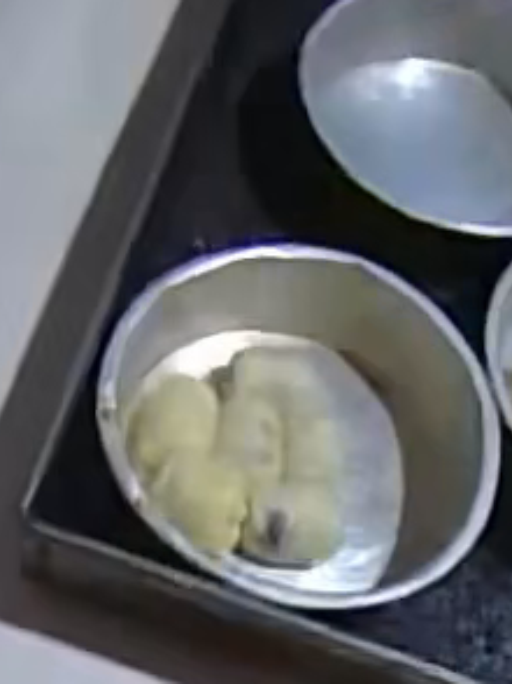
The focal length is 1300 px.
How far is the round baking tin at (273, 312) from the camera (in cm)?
52.2
